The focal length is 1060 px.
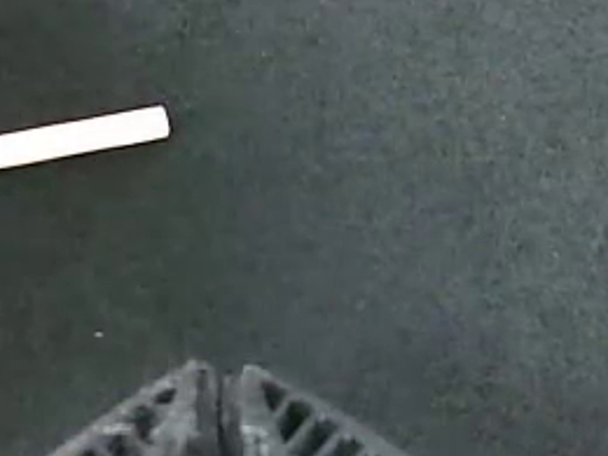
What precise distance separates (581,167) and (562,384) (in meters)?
0.042

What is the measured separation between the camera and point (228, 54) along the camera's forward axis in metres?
0.199

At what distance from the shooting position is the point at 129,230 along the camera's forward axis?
0.184 m

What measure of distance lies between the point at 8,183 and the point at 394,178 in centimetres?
6.8

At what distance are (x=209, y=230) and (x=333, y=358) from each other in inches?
1.23

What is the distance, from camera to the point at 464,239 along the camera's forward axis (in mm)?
190

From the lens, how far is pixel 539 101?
203 millimetres

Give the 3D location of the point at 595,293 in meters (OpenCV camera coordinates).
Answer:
(0.052, 0.012, 0.189)

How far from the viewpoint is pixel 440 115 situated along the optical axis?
0.199 metres

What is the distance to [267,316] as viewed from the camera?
18.1 cm

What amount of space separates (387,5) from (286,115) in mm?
32

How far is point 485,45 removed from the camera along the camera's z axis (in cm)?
20.6

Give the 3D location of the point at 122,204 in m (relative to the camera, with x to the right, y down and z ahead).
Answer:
(-0.032, -0.004, 0.186)

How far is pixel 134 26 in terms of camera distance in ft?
0.655

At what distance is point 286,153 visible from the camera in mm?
193

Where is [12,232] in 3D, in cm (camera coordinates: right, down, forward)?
(-5.0, 0.1, 18.1)

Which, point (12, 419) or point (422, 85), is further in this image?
point (422, 85)

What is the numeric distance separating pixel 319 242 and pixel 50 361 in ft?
0.165

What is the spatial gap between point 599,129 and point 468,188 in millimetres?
29
